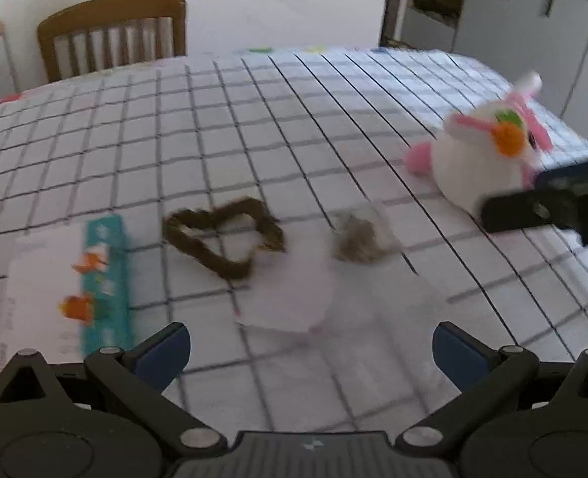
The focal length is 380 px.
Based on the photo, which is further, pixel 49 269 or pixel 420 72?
pixel 420 72

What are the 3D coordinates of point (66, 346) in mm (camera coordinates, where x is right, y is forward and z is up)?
(-115, 161, -54)

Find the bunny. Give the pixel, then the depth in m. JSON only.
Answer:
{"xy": [482, 156], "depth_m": 0.227}

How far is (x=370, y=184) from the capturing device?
0.30m

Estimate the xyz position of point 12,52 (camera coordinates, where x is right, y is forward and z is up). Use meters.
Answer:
(-0.858, 0.804, 0.555)

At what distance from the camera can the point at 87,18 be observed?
31.22 inches

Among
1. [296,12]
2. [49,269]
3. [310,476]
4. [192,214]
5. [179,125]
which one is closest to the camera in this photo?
[310,476]

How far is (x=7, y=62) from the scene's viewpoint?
2.574 feet

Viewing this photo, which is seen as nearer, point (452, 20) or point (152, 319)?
point (152, 319)

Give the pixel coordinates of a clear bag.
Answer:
(290, 298)

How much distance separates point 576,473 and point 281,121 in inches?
14.25

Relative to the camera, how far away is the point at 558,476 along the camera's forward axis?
1.48 inches

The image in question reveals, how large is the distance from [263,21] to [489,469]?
1275 mm

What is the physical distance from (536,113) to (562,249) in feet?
0.99

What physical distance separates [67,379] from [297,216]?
0.20m

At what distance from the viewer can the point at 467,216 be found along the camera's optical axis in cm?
27.6

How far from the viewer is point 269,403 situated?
17.3 cm

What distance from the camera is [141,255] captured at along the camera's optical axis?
235 millimetres

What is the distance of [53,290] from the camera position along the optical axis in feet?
0.60
